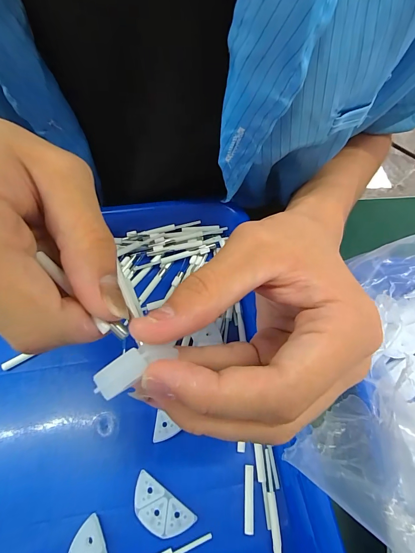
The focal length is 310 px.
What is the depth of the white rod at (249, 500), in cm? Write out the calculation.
Endpoints: (249, 465), (249, 535)
Actual size ~ 4.2 cm
Apparent size = 535 - 465 = 70 px
Depth = focal length * actual size / apparent size = 310 * 4.2 / 70 = 18.6 cm
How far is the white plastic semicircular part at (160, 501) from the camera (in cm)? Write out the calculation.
Endpoints: (139, 473), (195, 523)
Actual size ~ 4.3 cm
Apparent size = sqrt((195 - 139)**2 + (523 - 473)**2) = 75 px
Depth = focal length * actual size / apparent size = 310 * 4.3 / 75 = 17.8 cm
